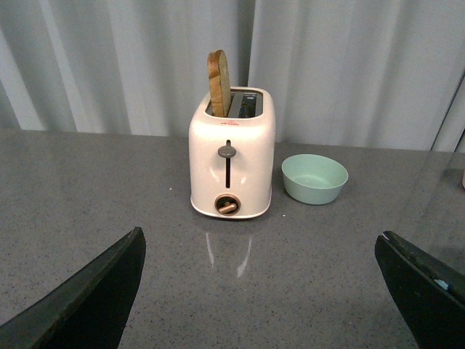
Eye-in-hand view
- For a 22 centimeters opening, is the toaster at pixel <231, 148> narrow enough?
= Yes.
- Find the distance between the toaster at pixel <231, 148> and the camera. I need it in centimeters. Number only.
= 38
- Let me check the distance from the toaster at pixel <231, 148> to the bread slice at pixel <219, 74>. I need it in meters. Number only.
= 0.12
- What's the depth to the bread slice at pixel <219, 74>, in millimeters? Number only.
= 423
